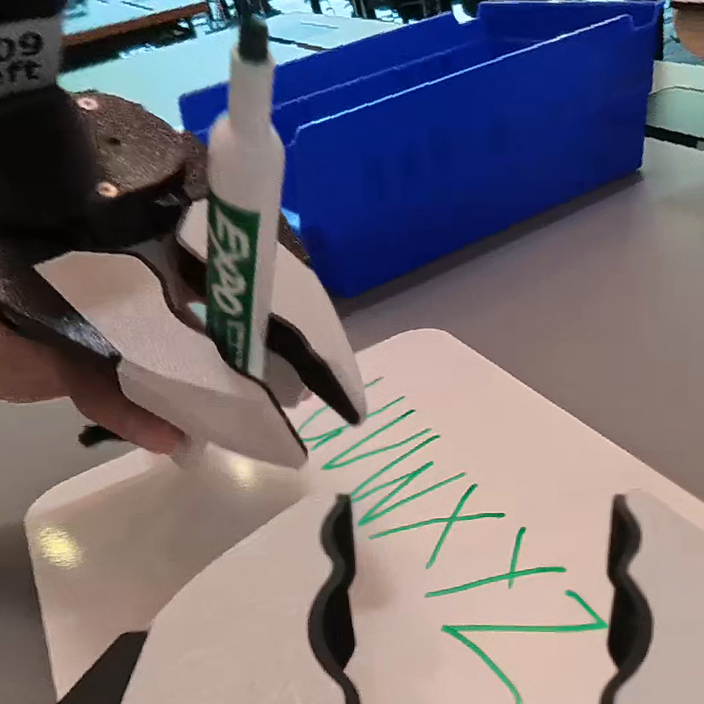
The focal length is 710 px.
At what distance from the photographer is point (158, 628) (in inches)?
3.61

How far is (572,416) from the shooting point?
0.31 meters

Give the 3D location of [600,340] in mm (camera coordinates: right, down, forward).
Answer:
(130, -4, 364)

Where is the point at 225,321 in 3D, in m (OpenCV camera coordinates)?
(-0.034, -0.005, 0.220)

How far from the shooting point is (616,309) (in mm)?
388

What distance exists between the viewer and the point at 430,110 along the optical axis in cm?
46.5

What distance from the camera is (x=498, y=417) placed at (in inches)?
12.79

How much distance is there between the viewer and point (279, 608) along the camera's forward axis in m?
0.09

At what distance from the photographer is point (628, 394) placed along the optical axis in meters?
0.32

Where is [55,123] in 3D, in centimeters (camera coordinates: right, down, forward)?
(-8.9, -6.5, 27.1)

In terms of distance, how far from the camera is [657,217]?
0.48m

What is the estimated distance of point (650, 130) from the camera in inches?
26.05
